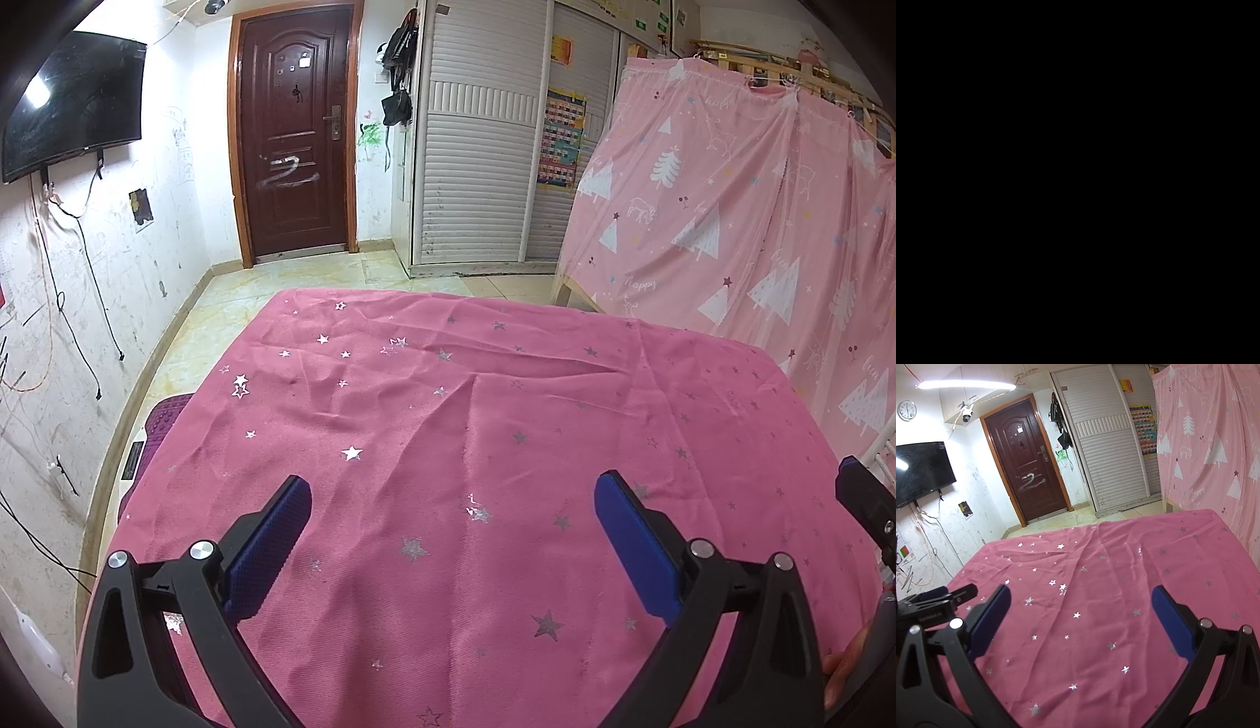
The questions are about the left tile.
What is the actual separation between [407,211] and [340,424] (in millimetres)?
1999

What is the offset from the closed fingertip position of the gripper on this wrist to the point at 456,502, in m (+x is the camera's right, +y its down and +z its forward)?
(0.003, 0.021, 0.022)

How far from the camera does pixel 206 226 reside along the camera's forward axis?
187.0 centimetres

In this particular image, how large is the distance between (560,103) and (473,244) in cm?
114.8

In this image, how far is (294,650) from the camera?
9.0 centimetres

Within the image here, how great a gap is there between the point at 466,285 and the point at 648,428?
195.0 cm

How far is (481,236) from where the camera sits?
202.3 centimetres

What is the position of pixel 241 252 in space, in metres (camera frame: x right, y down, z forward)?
(-1.560, -0.965, 2.106)

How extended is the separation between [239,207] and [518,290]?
205.0 centimetres

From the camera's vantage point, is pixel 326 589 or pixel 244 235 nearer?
pixel 326 589

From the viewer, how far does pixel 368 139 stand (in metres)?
1.880

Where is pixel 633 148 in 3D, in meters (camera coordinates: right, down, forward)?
(0.806, -1.025, 1.095)

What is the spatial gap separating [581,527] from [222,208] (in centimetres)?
275.2

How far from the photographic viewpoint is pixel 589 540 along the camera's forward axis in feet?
0.456

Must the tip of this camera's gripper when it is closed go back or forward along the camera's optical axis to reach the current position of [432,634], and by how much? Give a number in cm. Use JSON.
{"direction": "back", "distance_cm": 2.6}

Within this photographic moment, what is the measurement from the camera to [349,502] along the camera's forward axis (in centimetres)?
14.6

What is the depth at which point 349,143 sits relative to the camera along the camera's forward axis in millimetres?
1874

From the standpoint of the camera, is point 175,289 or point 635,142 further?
point 175,289

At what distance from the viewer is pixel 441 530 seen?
0.140 meters

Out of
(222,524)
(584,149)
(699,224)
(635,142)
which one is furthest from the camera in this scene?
(584,149)

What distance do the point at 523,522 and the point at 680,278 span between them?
51.58 inches

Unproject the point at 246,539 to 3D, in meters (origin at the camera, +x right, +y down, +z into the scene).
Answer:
(-0.050, 0.039, 0.068)

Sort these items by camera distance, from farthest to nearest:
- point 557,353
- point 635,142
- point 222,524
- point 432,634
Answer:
point 635,142 > point 557,353 > point 222,524 > point 432,634

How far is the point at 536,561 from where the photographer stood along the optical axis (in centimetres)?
13.1

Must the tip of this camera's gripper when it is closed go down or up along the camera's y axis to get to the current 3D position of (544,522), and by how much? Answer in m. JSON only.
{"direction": "down", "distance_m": 0.031}

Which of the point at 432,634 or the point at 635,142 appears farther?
the point at 635,142

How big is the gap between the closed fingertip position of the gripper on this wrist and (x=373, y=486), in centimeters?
4.5
